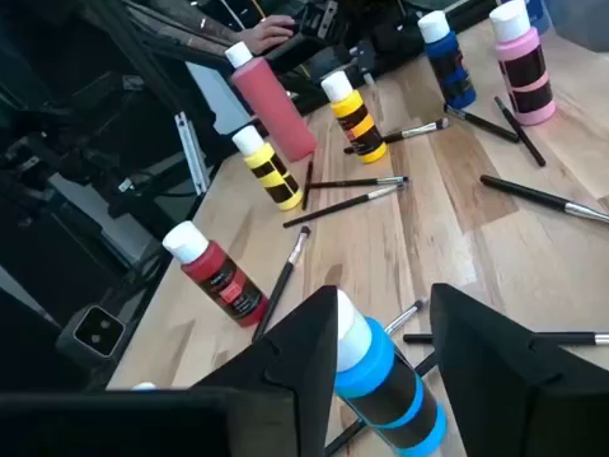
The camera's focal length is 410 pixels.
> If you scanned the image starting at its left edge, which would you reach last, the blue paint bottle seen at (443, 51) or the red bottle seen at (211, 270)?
the blue paint bottle
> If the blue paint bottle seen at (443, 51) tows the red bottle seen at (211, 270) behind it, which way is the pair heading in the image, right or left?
right
